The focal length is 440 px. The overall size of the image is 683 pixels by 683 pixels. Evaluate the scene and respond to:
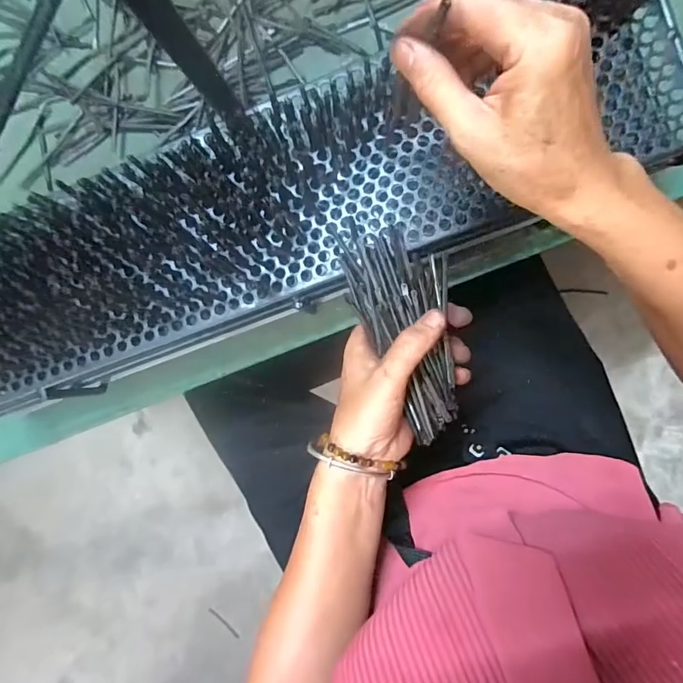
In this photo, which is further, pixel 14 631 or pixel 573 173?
pixel 14 631

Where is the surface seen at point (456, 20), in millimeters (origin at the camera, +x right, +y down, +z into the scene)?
(53, -145, 201)

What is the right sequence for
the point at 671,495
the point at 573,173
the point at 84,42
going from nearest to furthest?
the point at 573,173 → the point at 84,42 → the point at 671,495

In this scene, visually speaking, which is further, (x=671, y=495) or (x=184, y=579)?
(x=184, y=579)

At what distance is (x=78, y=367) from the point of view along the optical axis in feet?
1.136

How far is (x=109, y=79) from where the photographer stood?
43.5cm

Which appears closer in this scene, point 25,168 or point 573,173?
point 573,173

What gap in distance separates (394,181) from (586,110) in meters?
0.137

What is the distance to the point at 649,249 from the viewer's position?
0.220 meters

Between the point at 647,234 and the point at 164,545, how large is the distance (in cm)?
122.1

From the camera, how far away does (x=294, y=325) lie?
422 mm

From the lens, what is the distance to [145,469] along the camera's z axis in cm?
109.5

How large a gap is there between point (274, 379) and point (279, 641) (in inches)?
11.06

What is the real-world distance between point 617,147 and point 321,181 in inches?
8.05

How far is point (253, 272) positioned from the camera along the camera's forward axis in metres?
0.329

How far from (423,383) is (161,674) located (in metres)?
1.344

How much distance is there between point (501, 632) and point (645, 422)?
938 millimetres

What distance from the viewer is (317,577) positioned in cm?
30.3

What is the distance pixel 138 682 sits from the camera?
1.199 m

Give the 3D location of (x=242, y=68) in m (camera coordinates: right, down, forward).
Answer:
(-0.090, -0.250, 0.411)

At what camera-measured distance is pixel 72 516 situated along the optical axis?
42.32 inches

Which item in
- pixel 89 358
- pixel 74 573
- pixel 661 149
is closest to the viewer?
pixel 661 149

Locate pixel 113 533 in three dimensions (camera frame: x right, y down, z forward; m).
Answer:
(-0.567, 0.479, 1.106)
